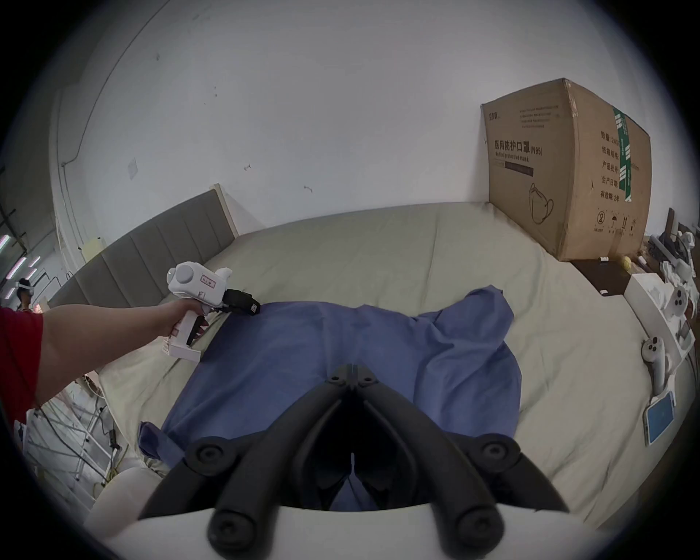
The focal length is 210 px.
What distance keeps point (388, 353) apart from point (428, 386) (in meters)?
0.076

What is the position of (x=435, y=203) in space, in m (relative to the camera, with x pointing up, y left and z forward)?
(0.374, -0.417, 0.912)

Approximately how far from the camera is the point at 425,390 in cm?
23.0

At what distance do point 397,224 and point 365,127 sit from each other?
51.2 centimetres

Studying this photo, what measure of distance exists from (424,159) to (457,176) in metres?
0.181

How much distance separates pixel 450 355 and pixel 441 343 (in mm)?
22

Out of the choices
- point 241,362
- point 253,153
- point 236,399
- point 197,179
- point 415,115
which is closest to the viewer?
point 236,399

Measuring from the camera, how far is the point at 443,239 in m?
0.576

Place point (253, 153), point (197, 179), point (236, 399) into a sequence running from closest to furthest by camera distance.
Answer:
1. point (236, 399)
2. point (253, 153)
3. point (197, 179)

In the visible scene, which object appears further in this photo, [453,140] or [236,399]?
[453,140]

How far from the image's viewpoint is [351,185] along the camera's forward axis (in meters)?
0.972

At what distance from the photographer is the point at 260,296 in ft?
1.695

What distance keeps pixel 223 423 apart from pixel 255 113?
1.288 meters

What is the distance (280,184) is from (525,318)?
1184 mm

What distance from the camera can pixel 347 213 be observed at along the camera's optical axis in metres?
1.015

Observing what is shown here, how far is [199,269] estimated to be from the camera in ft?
1.076

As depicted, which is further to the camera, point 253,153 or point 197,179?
point 197,179

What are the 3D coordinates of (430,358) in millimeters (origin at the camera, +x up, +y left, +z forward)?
(-109, -112, 262)

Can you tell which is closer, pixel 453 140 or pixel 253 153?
pixel 453 140

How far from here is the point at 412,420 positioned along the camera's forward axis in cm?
6.1

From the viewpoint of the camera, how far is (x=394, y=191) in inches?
37.35

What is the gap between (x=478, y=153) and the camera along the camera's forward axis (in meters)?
0.745

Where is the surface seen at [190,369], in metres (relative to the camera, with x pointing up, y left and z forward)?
(-0.192, 0.341, 0.333)
